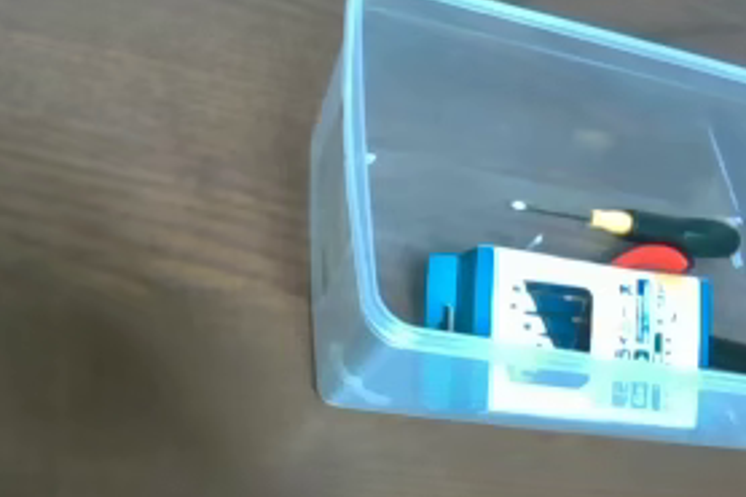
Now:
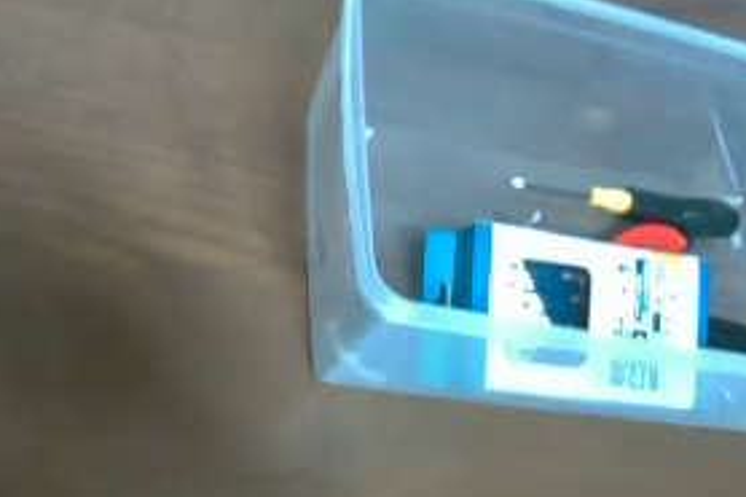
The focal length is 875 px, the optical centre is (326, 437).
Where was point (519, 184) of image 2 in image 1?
[520, 206]
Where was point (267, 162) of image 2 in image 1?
[270, 188]
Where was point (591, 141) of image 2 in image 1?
[591, 162]
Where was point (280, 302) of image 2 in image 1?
[284, 325]
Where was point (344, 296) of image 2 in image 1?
[348, 321]
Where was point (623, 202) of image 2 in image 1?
[624, 224]
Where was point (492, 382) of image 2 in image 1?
[494, 404]
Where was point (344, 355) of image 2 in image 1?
[349, 379]
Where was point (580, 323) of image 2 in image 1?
[582, 345]
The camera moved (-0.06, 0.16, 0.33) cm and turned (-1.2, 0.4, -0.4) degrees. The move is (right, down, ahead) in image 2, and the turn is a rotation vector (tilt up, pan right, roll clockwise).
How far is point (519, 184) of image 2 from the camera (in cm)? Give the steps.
In image 1: (520, 206)
Lens distortion: small
With the camera's turn undone = (520, 206) rotated by (1.2, -0.4, 0.4) degrees = (516, 188)
Shift in y = 188 - 184 = 4 px, too small to triangulate
Depth by eye ≈ 49.3 cm
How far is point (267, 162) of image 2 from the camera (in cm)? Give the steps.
In image 1: (270, 188)
Lens distortion: small
With the camera's turn undone = (270, 188) rotated by (1.2, -0.4, 0.4) degrees = (265, 168)
Shift in y = 168 - 162 = 6 px, too small to triangulate
Depth by eye ≈ 44.3 cm
